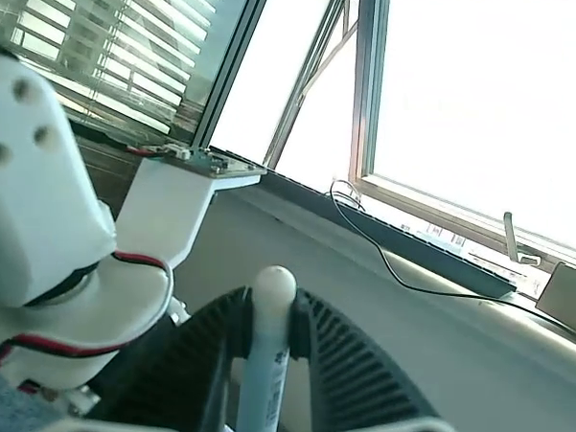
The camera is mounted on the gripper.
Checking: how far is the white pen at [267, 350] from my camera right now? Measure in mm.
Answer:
approximately 122 millimeters
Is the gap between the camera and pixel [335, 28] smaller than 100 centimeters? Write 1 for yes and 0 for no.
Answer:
1
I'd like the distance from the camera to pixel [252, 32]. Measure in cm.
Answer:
approximately 70.4 centimeters
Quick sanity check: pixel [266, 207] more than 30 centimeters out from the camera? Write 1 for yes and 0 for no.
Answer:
1
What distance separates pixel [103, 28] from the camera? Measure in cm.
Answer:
approximately 60.8 centimeters
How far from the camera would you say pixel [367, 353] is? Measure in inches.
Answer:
approximately 3.9 inches
